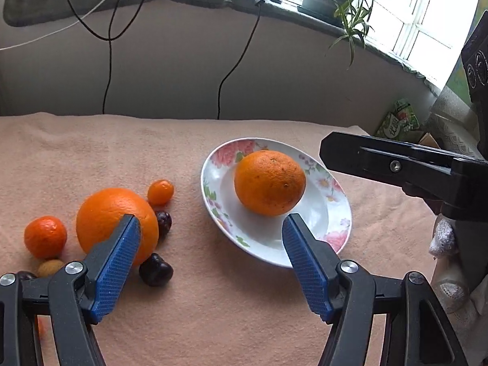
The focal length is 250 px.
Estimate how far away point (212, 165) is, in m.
0.266
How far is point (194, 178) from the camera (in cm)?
28.1
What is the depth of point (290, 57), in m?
0.504
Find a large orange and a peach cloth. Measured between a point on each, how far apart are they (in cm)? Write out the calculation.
Large orange: at (269, 182), depth ≈ 22.4 cm
Peach cloth: at (231, 333), depth ≈ 15.7 cm
Gap across the image ≈ 12.0 cm
Depth gap = 22.4 - 15.7 = 6.7 cm
Distance = sqrt(gap across the image^2 + depth gap^2) = sqrt(12.0^2 + 6.7^2) = 13.7 cm
